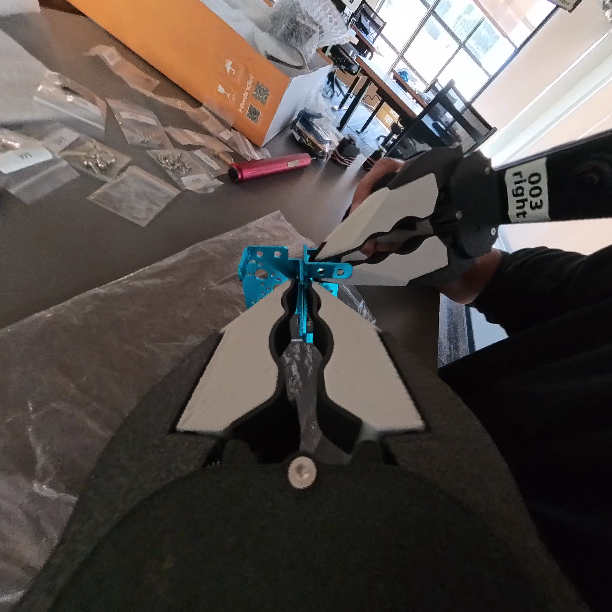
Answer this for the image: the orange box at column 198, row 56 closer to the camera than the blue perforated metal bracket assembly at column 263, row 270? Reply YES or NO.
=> NO.
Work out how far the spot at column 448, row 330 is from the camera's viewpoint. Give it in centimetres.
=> The depth is 206.8 cm.
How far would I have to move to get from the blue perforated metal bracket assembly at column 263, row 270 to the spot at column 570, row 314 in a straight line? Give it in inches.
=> Estimated: 12.3 in.
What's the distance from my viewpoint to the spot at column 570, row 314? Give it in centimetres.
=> Around 25.8 cm.
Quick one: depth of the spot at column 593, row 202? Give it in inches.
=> 5.6 in, roughly.
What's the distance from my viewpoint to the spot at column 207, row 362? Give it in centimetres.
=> It's roughly 8.2 cm from the lens.
